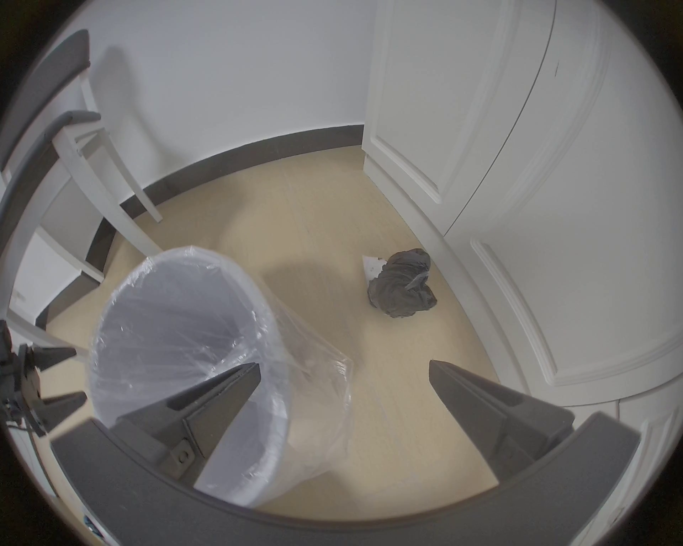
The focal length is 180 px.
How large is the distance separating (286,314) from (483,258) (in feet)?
1.277

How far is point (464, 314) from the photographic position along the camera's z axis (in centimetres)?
37.6

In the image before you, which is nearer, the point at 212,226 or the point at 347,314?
the point at 347,314

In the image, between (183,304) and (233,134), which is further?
(233,134)

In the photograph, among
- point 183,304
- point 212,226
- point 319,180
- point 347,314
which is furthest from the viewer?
point 319,180

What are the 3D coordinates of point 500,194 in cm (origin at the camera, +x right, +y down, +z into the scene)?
(23.8, -11.8, 20.8)

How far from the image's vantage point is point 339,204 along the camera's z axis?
0.516m

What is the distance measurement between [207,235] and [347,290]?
42.4 centimetres

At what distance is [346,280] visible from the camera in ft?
1.322

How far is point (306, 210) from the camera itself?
499 mm

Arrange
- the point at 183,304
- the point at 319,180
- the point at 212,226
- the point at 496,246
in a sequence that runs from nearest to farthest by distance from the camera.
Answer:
the point at 183,304 → the point at 496,246 → the point at 212,226 → the point at 319,180

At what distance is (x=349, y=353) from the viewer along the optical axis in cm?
33.2

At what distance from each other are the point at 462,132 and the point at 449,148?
1.63 inches

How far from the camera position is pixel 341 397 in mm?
294

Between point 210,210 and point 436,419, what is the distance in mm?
807

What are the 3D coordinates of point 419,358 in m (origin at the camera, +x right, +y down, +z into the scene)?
(0.156, 0.167, 0.331)

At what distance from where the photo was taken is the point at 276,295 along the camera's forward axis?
380mm

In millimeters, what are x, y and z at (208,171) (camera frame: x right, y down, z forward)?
(-499, -386, 543)

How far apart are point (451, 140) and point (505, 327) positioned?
1.135ft

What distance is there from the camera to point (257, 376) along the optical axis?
8.6cm

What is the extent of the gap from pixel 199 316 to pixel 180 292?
4.1 centimetres

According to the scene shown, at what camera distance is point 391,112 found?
34.0 cm

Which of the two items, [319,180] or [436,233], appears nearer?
[436,233]
